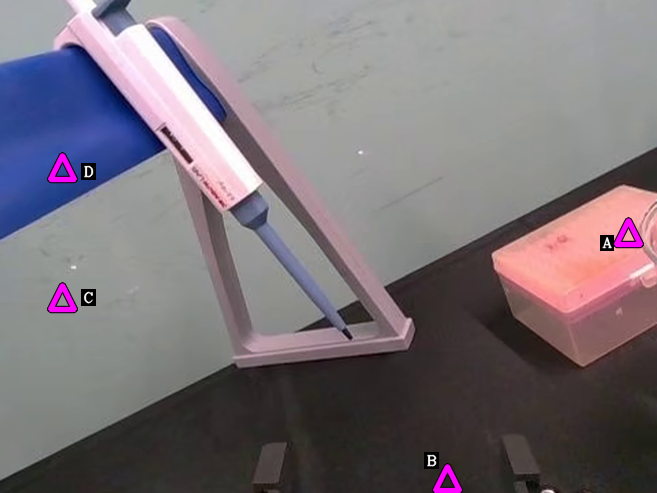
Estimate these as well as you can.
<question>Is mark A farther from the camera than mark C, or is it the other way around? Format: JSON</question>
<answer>{"result": "mark C"}</answer>
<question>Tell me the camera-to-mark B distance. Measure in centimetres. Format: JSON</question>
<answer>{"result_cm": 28.4}</answer>
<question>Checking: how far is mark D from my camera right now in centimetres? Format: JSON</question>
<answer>{"result_cm": 26.7}</answer>
